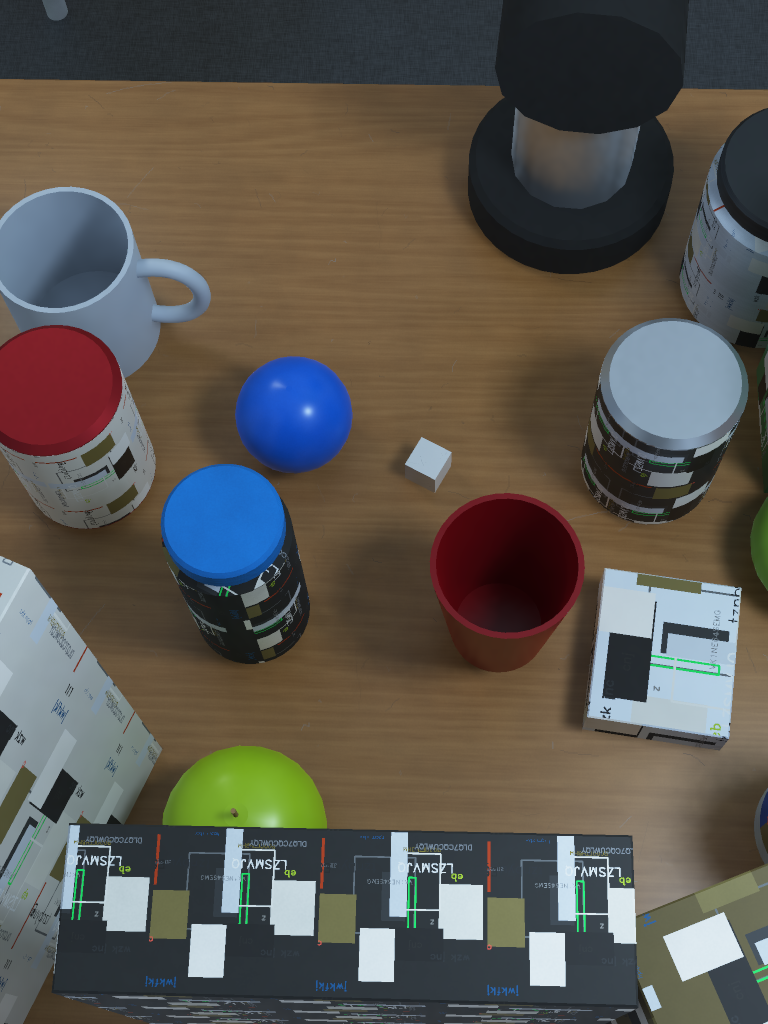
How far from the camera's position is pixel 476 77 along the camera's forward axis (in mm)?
1941

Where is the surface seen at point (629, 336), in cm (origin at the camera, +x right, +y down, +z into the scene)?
(12.4, -8.9, 75.9)

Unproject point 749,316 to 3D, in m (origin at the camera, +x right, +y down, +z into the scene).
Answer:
(0.205, -0.110, 0.841)

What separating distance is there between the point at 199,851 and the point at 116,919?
3.4 cm

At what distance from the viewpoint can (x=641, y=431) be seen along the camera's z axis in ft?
2.43

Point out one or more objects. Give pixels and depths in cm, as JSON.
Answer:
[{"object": "box", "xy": [663, 659], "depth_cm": 78.1}, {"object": "can", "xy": [662, 419], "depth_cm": 74.1}]

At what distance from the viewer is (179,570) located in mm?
705

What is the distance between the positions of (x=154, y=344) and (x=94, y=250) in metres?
0.07

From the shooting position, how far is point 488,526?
76.3cm

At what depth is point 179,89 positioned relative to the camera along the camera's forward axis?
3.139 feet

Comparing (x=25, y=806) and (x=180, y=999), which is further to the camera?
(x=25, y=806)

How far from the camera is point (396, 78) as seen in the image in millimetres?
1944

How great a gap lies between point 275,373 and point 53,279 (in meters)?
0.17

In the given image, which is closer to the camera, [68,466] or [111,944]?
[111,944]

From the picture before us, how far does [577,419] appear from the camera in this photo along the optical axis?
86.4 cm

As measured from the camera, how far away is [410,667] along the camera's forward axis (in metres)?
0.81

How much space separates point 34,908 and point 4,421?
0.24 meters

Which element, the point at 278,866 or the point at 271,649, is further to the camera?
the point at 271,649
